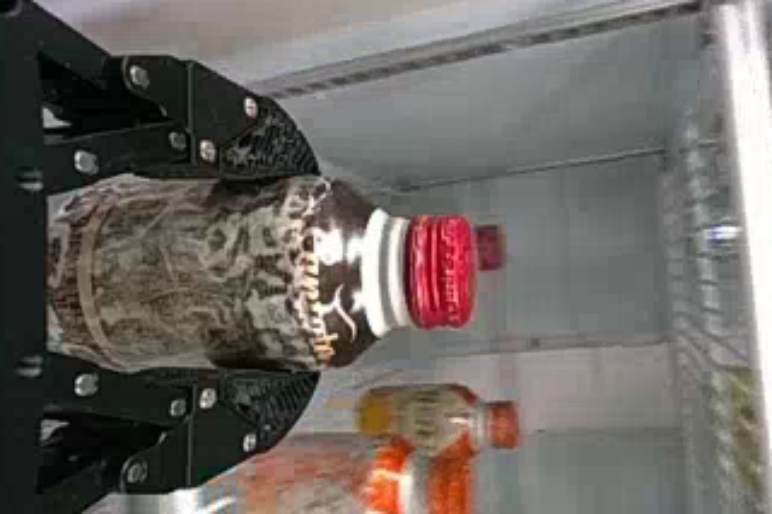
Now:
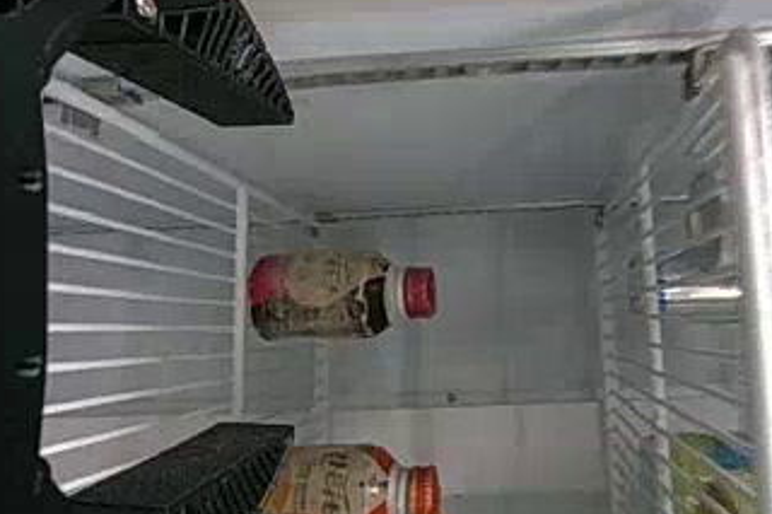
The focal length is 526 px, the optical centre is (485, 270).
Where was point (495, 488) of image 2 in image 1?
[576, 424]
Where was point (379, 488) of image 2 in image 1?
[462, 418]
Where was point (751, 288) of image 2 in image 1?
[743, 227]
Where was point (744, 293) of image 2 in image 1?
[739, 231]
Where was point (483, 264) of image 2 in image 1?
[553, 217]
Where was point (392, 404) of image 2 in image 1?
[483, 349]
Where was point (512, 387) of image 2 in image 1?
[587, 331]
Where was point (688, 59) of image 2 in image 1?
[698, 8]
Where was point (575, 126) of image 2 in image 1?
[612, 81]
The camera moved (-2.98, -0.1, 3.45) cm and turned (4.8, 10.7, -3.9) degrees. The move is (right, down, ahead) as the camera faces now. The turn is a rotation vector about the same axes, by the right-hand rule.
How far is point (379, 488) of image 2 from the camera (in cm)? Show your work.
Match in image 1: (462, 418)
Lens distortion: small
With the camera's turn undone = (462, 418) rotated by (-4.8, -10.7, 3.9) degrees = (347, 466)
Parallax in x = 347 - 379 = -32 px
Pixels from centre = 347 - 485 = -138 px
Depth = (focal length * move right - pixels from centre * move ahead) / parallax = (526 * (-2.98) - (-138) * 3.45) / (-32) = (-1567.48 - (-476.1)) / (-32) = -1091.38 / (-32) = 34.1 cm
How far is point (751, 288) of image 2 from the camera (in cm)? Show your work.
Match in image 1: (743, 227)
Lens distortion: small
With the camera's turn undone = (743, 227) rotated by (-4.8, -10.7, 3.9) degrees = (630, 286)
Parallax in x = 630 - 751 = -121 px
Pixels from centre = 630 - 485 = 145 px
Depth = (focal length * move right - pixels from centre * move ahead) / parallax = (526 * (-2.98) - 145 * 3.45) / (-121) = (-1567.48 - 500.25) / (-121) = -2067.73 / (-121) = 17.1 cm
